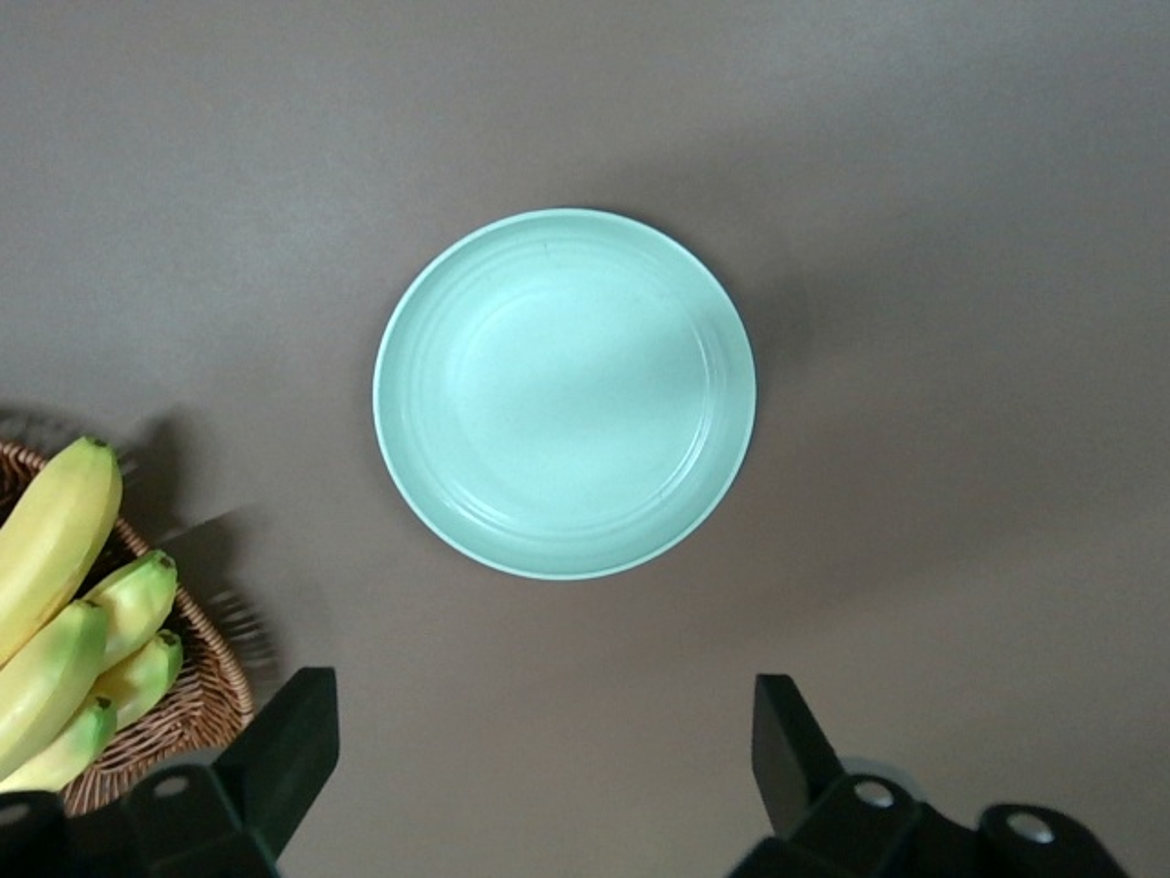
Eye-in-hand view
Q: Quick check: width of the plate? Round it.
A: About 20 centimeters.
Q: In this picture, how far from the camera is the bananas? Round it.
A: It's about 33 centimeters away.
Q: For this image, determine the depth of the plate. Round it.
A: Estimated at 39 centimeters.
